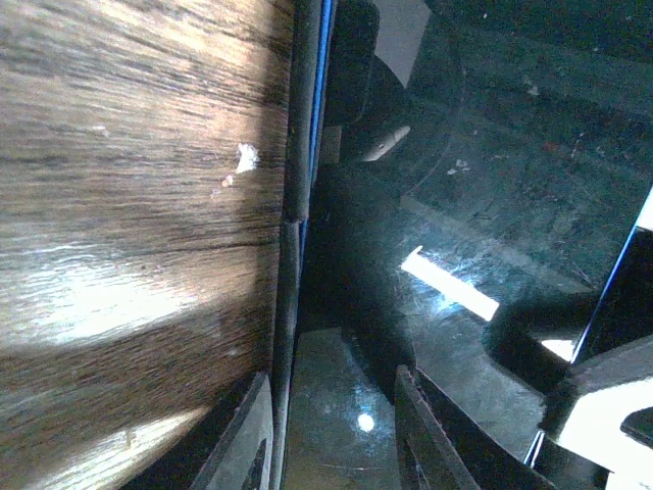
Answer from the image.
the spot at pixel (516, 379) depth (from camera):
0.13 meters
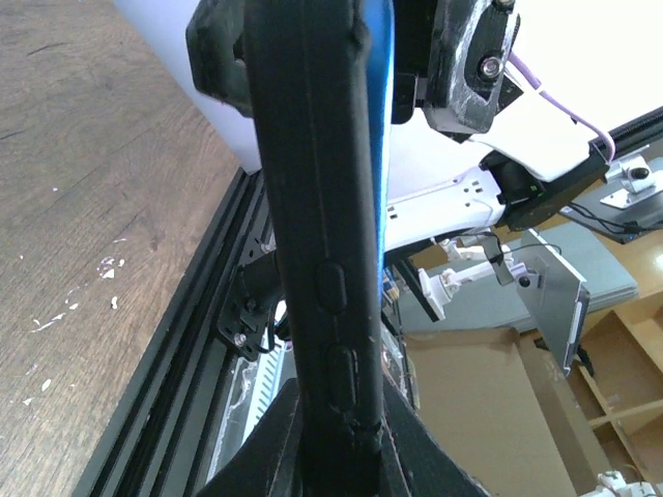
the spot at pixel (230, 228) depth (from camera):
0.58 meters
